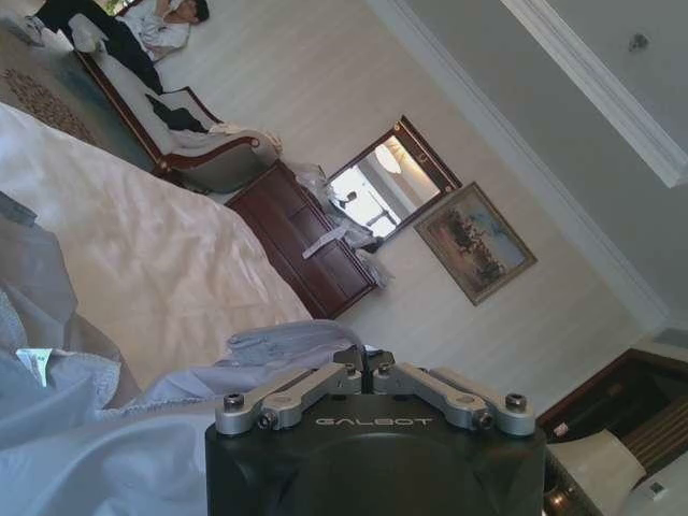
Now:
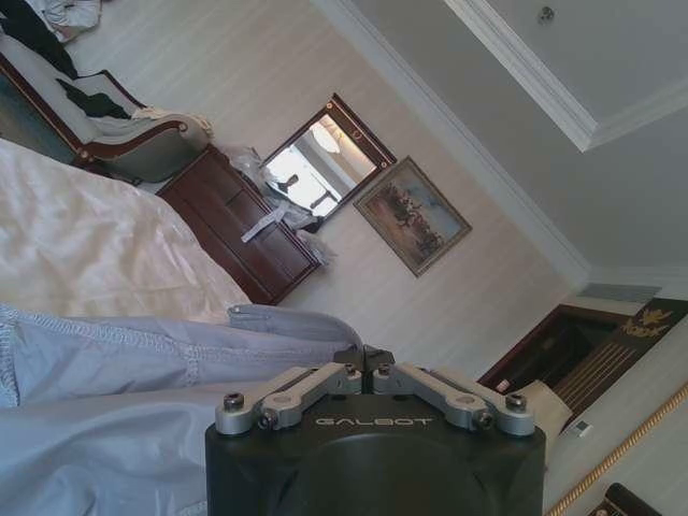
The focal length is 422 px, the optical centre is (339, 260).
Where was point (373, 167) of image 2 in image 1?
[437, 190]
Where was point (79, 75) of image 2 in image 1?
[164, 91]
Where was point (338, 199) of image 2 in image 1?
[396, 220]
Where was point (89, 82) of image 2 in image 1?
[173, 97]
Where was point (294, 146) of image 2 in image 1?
[356, 165]
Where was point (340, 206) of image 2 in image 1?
[400, 228]
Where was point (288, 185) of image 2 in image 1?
[346, 202]
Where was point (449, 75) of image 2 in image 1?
[524, 102]
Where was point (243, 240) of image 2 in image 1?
[304, 256]
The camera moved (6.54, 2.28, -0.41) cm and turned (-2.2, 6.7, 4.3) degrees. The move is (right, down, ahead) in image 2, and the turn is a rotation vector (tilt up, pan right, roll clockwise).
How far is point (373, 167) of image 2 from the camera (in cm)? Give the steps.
In image 1: (437, 190)
Lens distortion: small
Without the rotation = (437, 190) rotated by (2.2, -6.7, -4.3) degrees = (381, 169)
Disparity in x = 381 − 373 = 8 px, too small to triangulate
Depth by eye ≈ 345.5 cm
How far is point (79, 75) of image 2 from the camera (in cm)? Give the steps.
In image 1: (164, 91)
Lens distortion: small
Without the rotation = (164, 91) rotated by (2.2, -6.7, -4.3) degrees = (85, 78)
Disparity in x = 85 − 79 = 6 px, too small to triangulate
Depth by eye ≈ 341.5 cm
